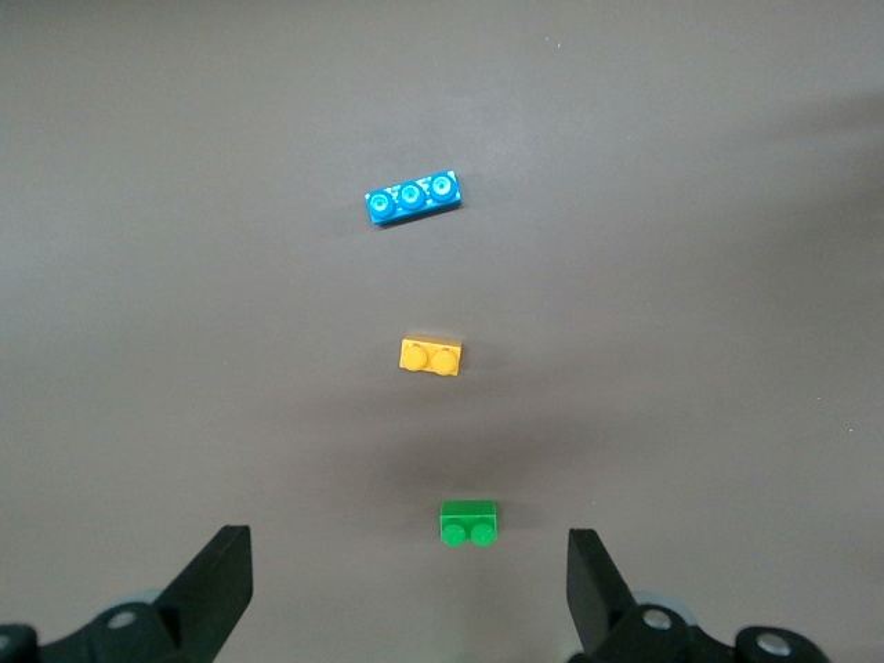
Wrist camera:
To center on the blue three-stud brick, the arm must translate left.
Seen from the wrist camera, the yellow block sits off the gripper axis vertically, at 0.8 centimetres up.
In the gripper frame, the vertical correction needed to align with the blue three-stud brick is 16.3 centimetres up.
